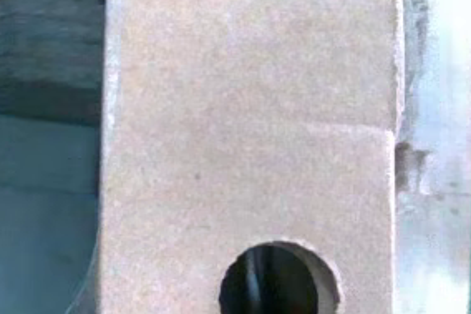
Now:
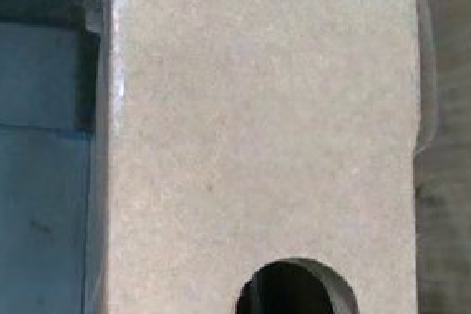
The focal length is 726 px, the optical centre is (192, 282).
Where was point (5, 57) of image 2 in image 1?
[50, 144]
